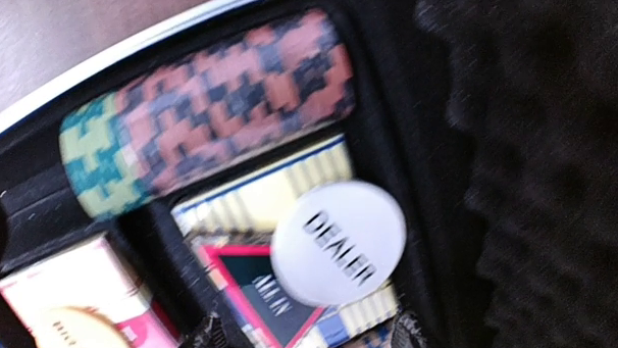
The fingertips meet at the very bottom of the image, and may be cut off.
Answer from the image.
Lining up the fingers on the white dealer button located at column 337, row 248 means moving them 1 centimeter right and 1 centimeter up.
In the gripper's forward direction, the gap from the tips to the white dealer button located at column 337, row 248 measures 3 centimeters.
